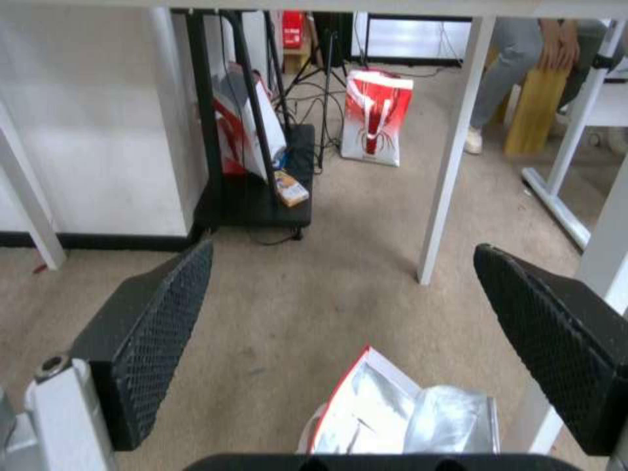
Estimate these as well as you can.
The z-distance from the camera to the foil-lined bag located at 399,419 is 53.1 cm.
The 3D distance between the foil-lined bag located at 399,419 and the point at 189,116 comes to 95.0 cm.
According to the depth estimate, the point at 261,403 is 75.9 cm from the camera.
